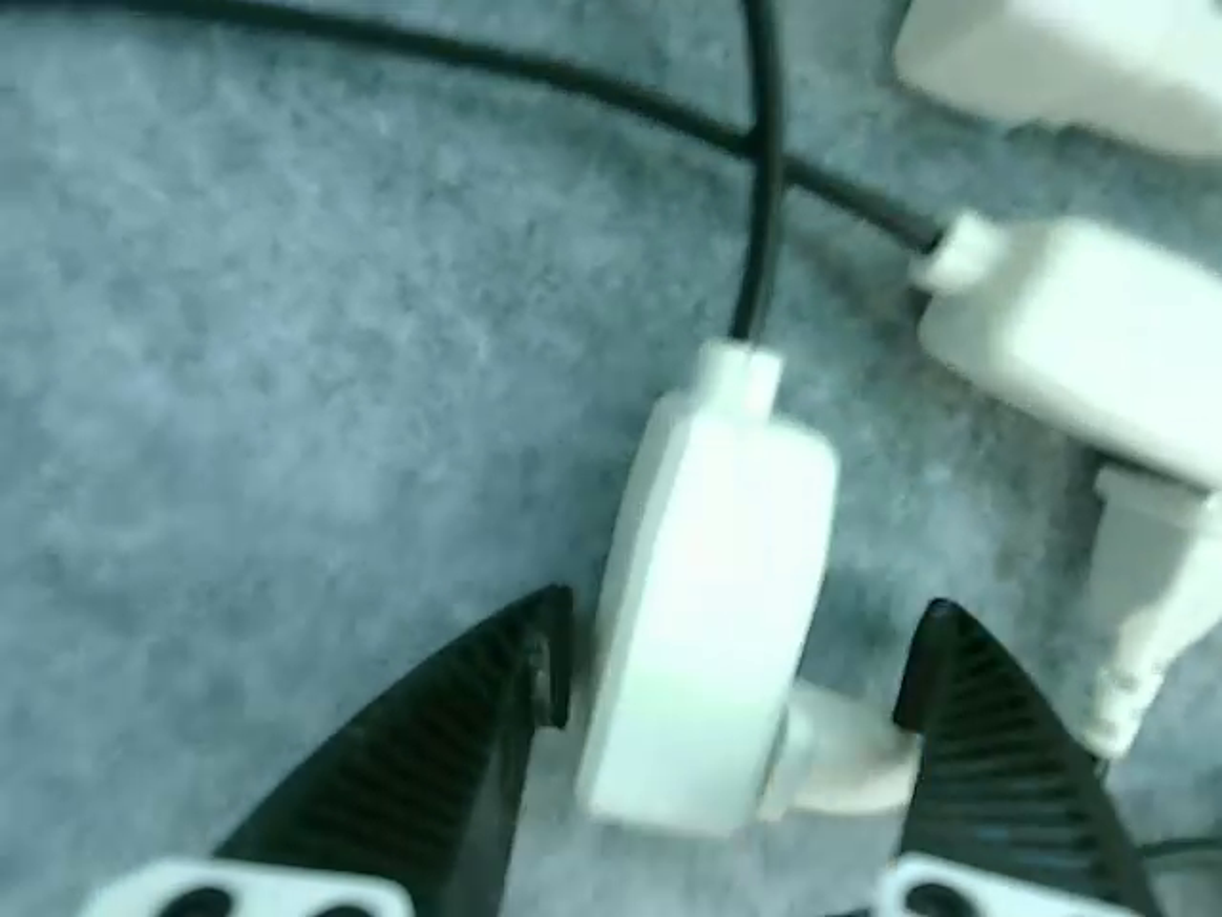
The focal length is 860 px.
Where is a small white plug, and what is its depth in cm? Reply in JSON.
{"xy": [1146, 572], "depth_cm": 11.1}
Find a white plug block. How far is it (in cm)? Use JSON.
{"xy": [711, 572], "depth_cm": 9.4}
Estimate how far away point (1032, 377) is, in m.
0.10
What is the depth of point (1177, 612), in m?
0.11
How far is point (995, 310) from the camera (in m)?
0.10
